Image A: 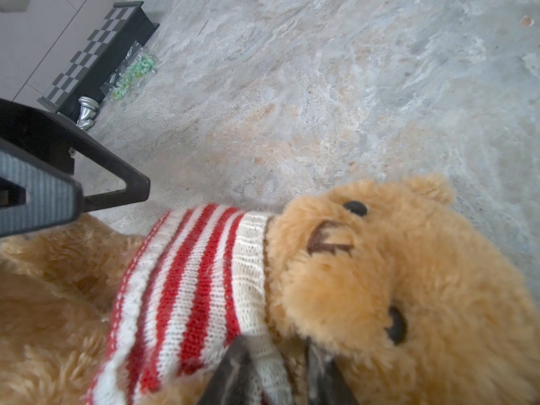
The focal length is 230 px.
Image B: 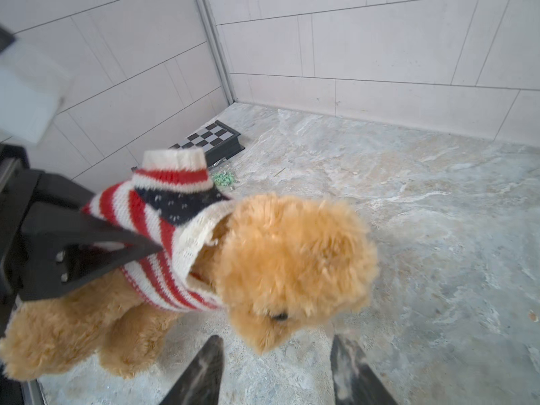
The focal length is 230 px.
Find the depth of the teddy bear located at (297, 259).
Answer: 5.1 inches.
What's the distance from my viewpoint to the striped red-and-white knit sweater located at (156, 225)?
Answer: 5.9 inches.
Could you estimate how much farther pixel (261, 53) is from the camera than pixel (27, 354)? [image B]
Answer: 20.2 inches.
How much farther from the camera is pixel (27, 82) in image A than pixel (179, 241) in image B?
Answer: 15.4 inches.
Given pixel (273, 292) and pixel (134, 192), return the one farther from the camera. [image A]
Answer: Pixel (134, 192).
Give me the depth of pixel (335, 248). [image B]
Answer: 5.0 inches.
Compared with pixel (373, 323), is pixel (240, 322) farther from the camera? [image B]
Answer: No.
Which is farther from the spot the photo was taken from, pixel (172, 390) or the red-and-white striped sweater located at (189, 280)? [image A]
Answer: The red-and-white striped sweater located at (189, 280).
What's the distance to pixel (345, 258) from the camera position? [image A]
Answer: 3.2 inches.
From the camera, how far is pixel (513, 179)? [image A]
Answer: 5.8 inches.
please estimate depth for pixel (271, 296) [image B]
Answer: 5.2 inches.
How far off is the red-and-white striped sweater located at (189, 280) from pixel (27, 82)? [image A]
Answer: 29.0 inches.
